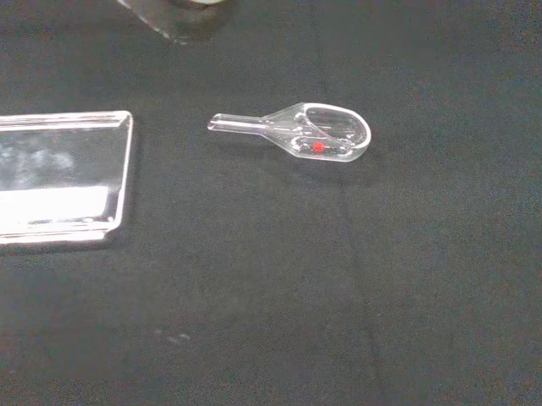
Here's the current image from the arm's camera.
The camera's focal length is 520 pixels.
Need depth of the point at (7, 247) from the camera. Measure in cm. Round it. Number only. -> 31
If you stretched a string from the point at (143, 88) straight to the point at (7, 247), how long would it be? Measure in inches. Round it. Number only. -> 6
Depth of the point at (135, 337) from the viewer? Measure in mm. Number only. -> 275
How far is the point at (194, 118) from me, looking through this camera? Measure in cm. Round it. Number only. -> 37
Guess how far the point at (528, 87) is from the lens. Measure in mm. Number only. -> 396
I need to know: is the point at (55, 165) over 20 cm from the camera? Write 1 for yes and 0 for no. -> 1
